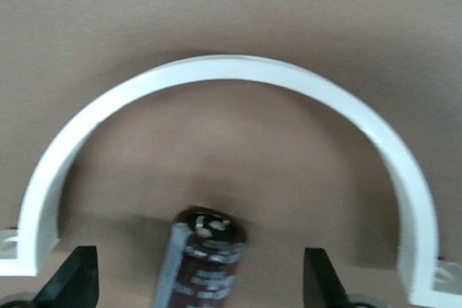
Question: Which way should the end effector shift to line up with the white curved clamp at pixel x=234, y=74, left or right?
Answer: Right

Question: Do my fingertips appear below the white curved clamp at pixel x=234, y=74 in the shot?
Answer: Yes

